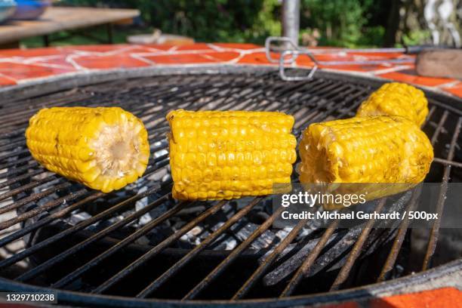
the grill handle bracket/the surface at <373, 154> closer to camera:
the surface at <373, 154>
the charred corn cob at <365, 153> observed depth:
43 cm
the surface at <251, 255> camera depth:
42 cm
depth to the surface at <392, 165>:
44 cm
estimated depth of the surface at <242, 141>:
44 cm
